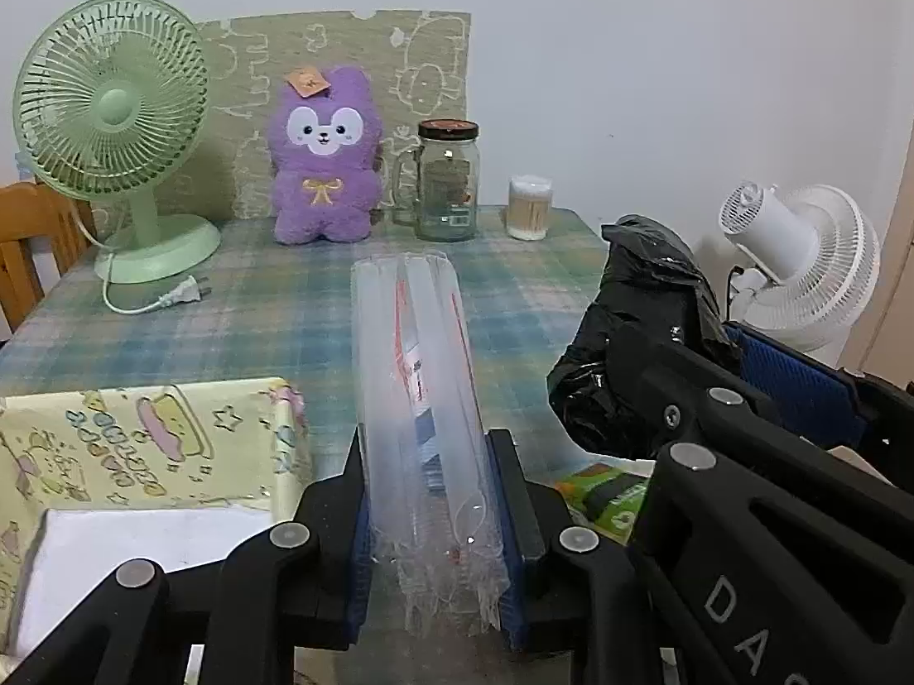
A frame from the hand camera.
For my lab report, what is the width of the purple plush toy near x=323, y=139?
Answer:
That'd be about 13 cm.
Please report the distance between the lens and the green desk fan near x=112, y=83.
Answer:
Maybe 38 cm.
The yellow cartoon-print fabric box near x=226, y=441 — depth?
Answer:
Around 24 cm.
